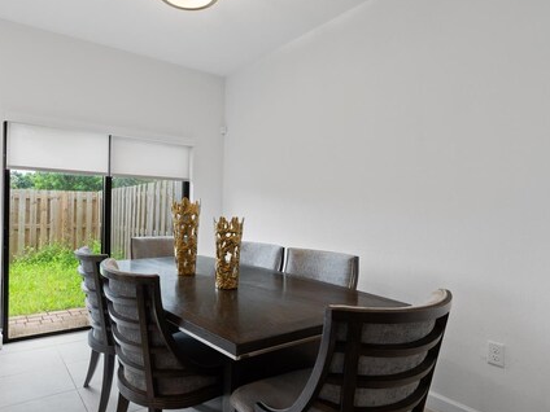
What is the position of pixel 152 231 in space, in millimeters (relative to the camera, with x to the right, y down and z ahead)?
(-1322, 273, 3682)

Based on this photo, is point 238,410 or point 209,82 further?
point 209,82

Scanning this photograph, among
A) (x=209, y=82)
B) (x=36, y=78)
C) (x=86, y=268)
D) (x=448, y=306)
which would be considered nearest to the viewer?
(x=448, y=306)

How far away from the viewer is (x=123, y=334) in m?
1.43

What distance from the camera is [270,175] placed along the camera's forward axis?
3.59 m

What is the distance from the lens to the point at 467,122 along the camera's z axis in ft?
7.65

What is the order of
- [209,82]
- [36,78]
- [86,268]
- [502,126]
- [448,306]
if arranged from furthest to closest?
1. [209,82]
2. [36,78]
3. [502,126]
4. [86,268]
5. [448,306]

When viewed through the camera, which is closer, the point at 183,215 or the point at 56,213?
the point at 183,215

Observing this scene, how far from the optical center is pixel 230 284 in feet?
5.95

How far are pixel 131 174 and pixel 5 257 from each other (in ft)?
4.41

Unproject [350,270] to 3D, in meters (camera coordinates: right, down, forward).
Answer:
(0.43, 0.38, 2.20)

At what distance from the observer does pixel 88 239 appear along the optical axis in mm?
3253

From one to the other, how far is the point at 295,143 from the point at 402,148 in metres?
1.03

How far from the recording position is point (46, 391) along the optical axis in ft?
6.78

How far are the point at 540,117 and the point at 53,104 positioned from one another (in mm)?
3392

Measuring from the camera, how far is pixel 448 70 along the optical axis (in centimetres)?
242

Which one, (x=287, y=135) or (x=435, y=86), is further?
(x=287, y=135)

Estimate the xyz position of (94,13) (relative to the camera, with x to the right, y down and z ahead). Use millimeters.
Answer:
(-1430, -1518, 2674)

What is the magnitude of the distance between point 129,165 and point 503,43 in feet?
9.86

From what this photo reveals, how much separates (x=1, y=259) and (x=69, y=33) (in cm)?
205

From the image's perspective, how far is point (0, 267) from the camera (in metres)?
2.66

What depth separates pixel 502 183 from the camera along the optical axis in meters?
2.20

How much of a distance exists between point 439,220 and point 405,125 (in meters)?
0.68
